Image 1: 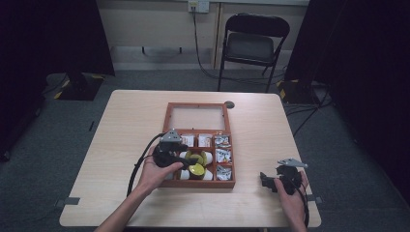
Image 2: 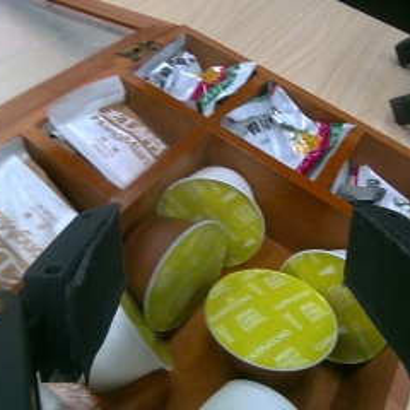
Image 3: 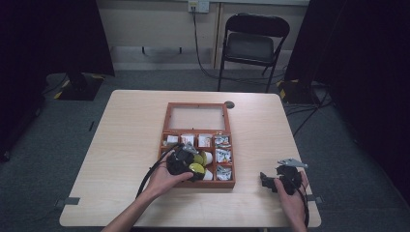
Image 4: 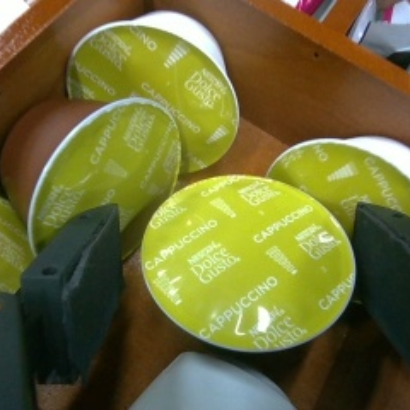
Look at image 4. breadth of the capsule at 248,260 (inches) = 1.8
